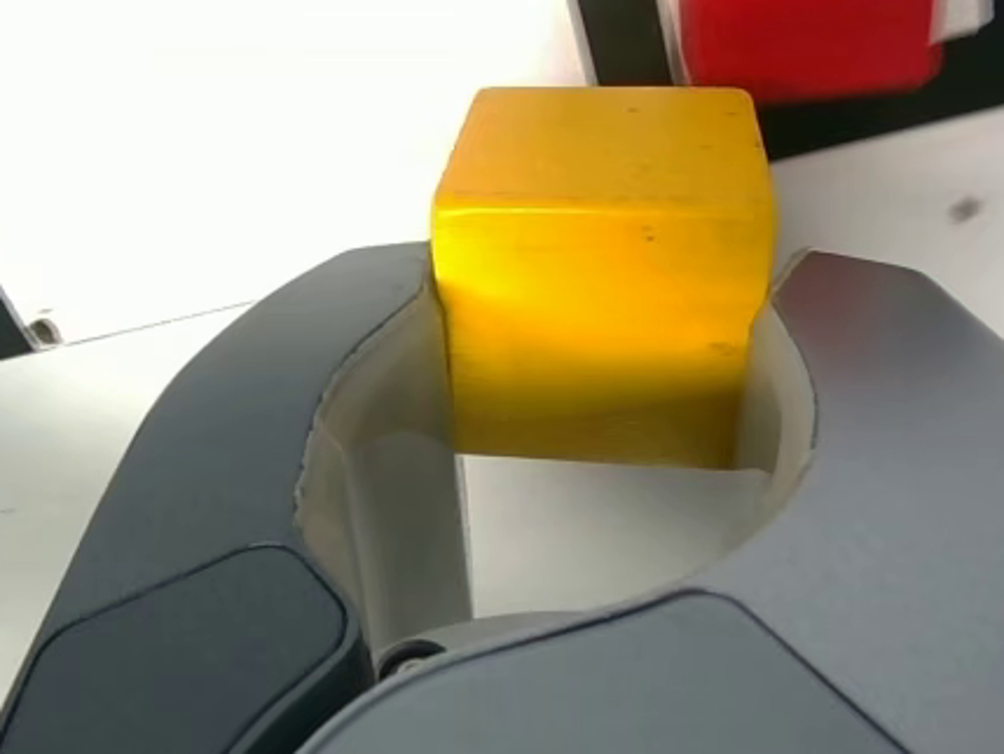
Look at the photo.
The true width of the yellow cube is 3.9 centimetres.
